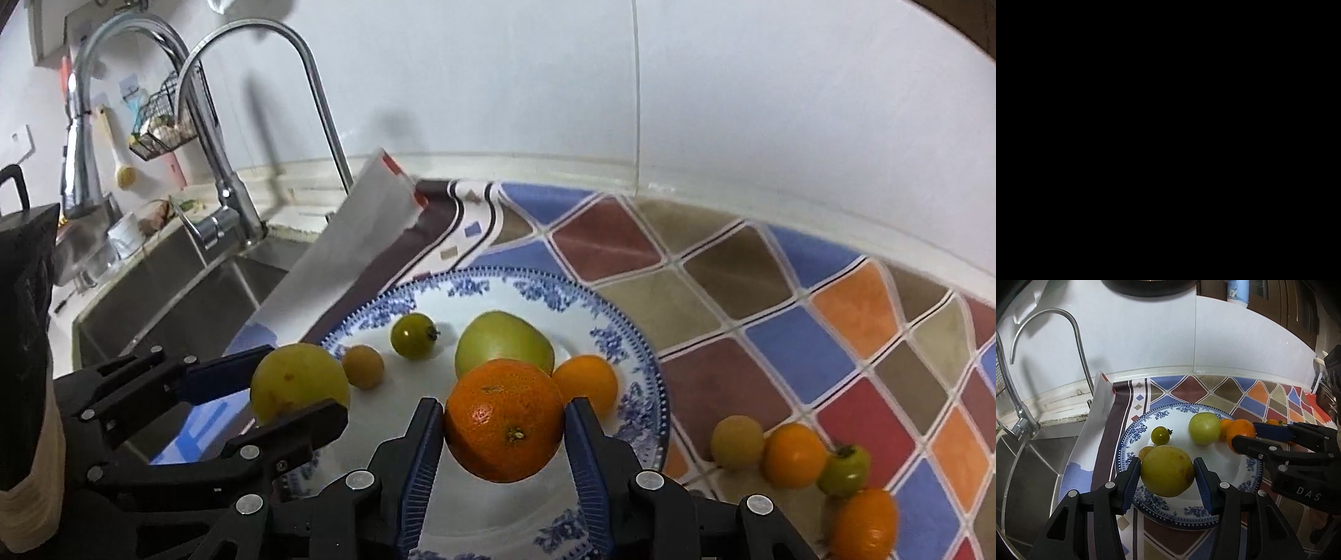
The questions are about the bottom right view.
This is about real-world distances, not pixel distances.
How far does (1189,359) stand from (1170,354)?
5.0 cm

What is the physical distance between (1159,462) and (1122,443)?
0.365ft

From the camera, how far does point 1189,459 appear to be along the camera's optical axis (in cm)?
11.0

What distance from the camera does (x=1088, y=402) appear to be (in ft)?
0.665

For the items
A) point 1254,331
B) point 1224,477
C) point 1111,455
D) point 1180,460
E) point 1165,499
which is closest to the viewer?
point 1180,460

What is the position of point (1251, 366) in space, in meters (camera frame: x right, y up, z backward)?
(0.257, 0.179, -0.310)

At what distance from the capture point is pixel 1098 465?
18.4cm

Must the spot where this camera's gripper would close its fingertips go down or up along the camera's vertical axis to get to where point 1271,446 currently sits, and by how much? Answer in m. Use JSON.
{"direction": "up", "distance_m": 0.018}

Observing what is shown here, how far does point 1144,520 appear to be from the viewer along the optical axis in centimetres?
12.5

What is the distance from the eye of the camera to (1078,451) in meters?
0.175

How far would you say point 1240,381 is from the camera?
30.7 cm

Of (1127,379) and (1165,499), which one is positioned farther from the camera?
(1127,379)

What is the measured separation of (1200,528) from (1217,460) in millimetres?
102

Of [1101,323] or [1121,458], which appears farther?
[1101,323]

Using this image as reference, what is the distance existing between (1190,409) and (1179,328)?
0.186 m

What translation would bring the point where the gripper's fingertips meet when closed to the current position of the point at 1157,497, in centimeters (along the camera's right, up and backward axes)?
(-1.0, -4.8, -0.8)

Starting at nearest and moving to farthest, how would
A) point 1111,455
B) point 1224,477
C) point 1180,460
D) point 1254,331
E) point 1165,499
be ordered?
point 1180,460, point 1165,499, point 1224,477, point 1111,455, point 1254,331

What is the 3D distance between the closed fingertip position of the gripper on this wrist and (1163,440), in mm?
63

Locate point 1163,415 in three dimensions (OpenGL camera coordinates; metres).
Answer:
(-0.006, 0.021, -0.246)

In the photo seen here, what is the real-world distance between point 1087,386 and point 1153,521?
339mm

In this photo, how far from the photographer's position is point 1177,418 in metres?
0.241

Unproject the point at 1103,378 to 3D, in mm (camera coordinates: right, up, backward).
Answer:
(-133, 101, -241)

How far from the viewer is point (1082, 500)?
6.2 centimetres

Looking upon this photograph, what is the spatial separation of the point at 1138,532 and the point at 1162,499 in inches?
2.03

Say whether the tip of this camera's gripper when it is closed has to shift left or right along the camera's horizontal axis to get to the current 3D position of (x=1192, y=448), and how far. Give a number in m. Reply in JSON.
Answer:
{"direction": "right", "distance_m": 0.039}

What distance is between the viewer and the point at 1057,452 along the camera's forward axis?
0.218m

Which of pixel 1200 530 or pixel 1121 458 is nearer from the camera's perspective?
pixel 1200 530
